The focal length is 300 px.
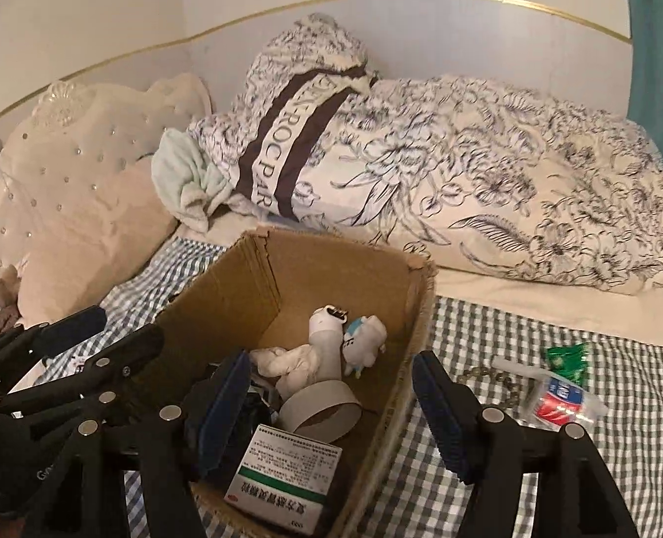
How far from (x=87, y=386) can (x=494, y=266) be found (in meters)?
0.498

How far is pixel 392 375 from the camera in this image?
346 mm

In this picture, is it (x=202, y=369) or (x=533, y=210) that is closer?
(x=202, y=369)

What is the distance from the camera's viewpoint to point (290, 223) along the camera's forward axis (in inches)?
25.39

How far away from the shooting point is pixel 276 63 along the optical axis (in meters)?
0.657

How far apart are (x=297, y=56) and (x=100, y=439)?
2.743 ft

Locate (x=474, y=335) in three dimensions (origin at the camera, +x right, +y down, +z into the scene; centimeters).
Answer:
(19.9, 9.3, 38.5)

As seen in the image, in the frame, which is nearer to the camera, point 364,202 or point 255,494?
point 255,494

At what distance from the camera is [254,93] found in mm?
685

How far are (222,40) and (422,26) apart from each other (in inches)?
38.98

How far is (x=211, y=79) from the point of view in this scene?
1.330 m

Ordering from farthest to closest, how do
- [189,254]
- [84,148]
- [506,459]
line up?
[84,148] > [189,254] > [506,459]

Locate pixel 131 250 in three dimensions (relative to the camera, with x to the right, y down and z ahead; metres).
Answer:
(-0.424, -0.041, 0.545)

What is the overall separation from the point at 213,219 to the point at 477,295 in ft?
1.989

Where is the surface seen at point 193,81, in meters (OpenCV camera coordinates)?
(-0.742, -1.013, 1.292)

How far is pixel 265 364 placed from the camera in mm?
339

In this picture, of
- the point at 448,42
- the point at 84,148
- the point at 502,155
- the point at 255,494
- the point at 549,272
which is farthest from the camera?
the point at 84,148

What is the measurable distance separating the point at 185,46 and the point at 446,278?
177.6 cm

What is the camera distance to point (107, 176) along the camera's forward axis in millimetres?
1005

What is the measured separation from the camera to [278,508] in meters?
0.170

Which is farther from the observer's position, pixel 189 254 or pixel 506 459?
pixel 189 254

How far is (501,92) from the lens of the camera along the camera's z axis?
1.693ft

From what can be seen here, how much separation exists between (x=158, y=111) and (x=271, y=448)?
1.525 m
